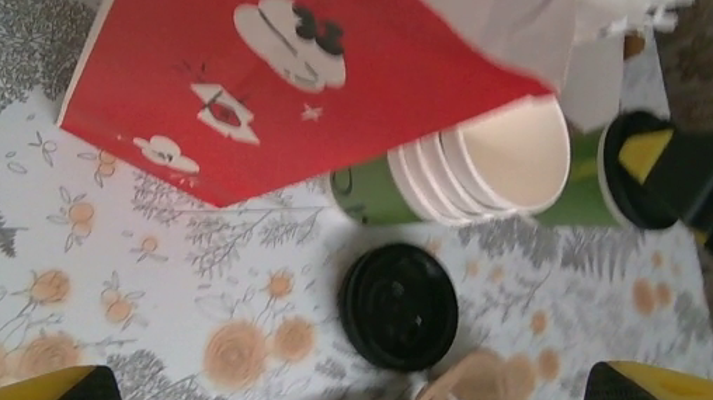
The correct sideways move for the gripper to avoid the black lid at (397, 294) is to the left.
In image terms, the vertical direction the black lid must move to reach the green cup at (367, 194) is up.
In image coordinates, the gripper lies on the following side of the green cup: left.
